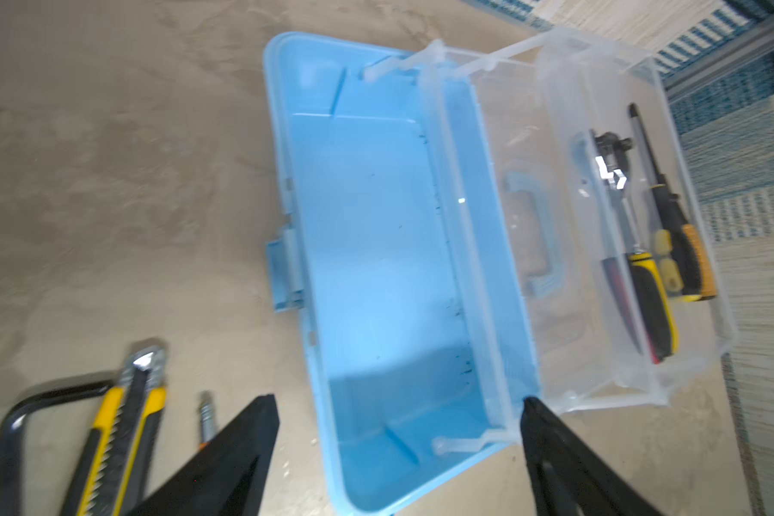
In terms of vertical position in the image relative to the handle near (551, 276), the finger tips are further down.
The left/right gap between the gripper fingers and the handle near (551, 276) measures 18.1 centimetres right.
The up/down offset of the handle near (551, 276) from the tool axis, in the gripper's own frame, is 8.6 centimetres down.
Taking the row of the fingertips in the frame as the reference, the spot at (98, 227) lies above it.
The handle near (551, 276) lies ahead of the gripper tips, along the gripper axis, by 21.8 centimetres.
